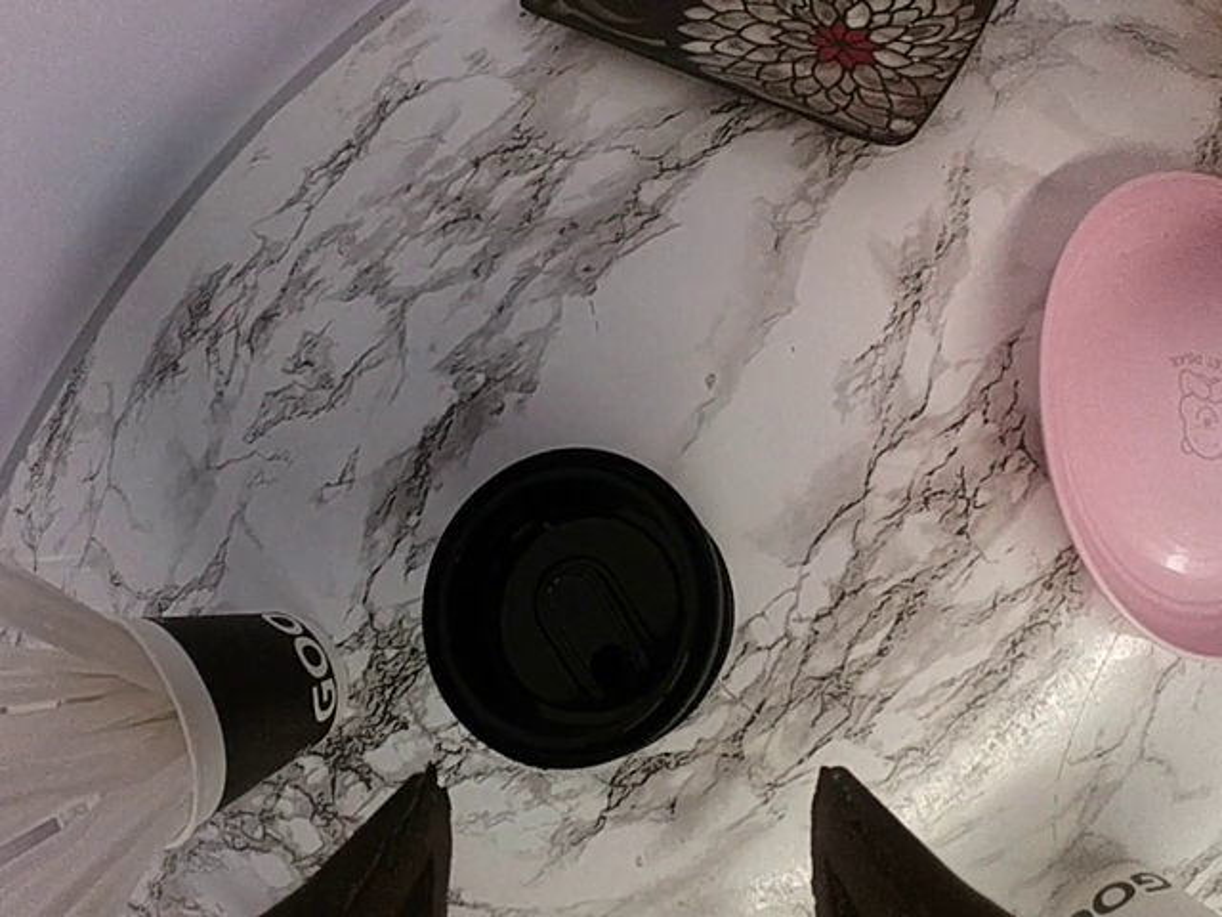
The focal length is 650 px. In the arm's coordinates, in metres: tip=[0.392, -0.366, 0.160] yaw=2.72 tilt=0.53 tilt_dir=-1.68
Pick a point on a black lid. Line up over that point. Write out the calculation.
Black lid: at (579, 602)
Going straight down, the gripper lands at: (681, 684)
Error right in the picture: about -0.032 m
Error up in the picture: about 0.021 m
Picture right, in the arm's axes = (cos(yaw), sin(yaw)) = (cos(2.72), sin(2.72)) = (-0.912, 0.409)
Picture up, in the arm's axes = (-sin(yaw), cos(yaw)) = (-0.409, -0.912)
Move = error right * picture right + error up * picture up = -0.032 * (-0.912, 0.409) + 0.021 * (-0.409, -0.912) = (0.021, -0.032) m
New position = tip + move = (0.392, -0.366) + (0.021, -0.032) = (0.413, -0.398) m
Length of the move = sqrt(0.021^2 + (-0.032)^2) = 0.038 m
Lined up already (within 0.02 m)? 0.038 >= 0.02, so no
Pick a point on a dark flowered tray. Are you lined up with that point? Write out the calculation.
Dark flowered tray: at (867, 67)
Going straight down, the gripper lands at: (681, 684)
Error right in the picture: about 0.083 m
Error up in the picture: about 0.230 m
Picture right, in the arm's axes = (cos(yaw), sin(yaw)) = (cos(2.72), sin(2.72)) = (-0.912, 0.409)
Picture up, in the arm's axes = (-sin(yaw), cos(yaw)) = (-0.409, -0.912)
Move = error right * picture right + error up * picture up = 0.083 * (-0.912, 0.409) + 0.230 * (-0.409, -0.912) = (-0.170, -0.176) m
New position = tip + move = (0.392, -0.366) + (-0.170, -0.176) = (0.222, -0.542) m
Length of the move = sqrt((-0.170)^2 + (-0.176)^2) = 0.245 m
Lined up (within 0.02 m)? 0.245 >= 0.02, so no
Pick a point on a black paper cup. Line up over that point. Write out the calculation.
Black paper cup: at (256, 686)
Going straight down, the gripper lands at: (681, 684)
Error right in the picture: about -0.158 m
Error up in the picture: about -0.016 m
Picture right, in the arm's axes = (cos(yaw), sin(yaw)) = (cos(2.72), sin(2.72)) = (-0.912, 0.409)
Picture up, in the arm's axes = (-sin(yaw), cos(yaw)) = (-0.409, -0.912)
Move = error right * picture right + error up * picture up = -0.158 * (-0.912, 0.409) + (-0.016) * (-0.409, -0.912) = (0.151, -0.050) m
New position = tip + move = (0.392, -0.366) + (0.151, -0.050) = (0.543, -0.416) m
Length of the move = sqrt(0.151^2 + (-0.050)^2) = 0.159 m
Lined up already (within 0.02 m)? 0.159 >= 0.02, so no
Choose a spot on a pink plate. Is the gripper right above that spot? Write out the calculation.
Pink plate: at (1131, 358)
Going straight down, the gripper lands at: (681, 684)
Error right in the picture: about 0.182 m
Error up in the picture: about 0.102 m
Picture right, in the arm's axes = (cos(yaw), sin(yaw)) = (cos(2.72), sin(2.72)) = (-0.912, 0.409)
Picture up, in the arm's axes = (-sin(yaw), cos(yaw)) = (-0.409, -0.912)
Move = error right * picture right + error up * picture up = 0.182 * (-0.912, 0.409) + 0.102 * (-0.409, -0.912) = (-0.208, -0.019) m
New position = tip + move = (0.392, -0.366) + (-0.208, -0.019) = (0.184, -0.385) m
Length of the move = sqrt((-0.208)^2 + (-0.019)^2) = 0.209 m
Lined up (within 0.02 m)? 0.209 >= 0.02, so no
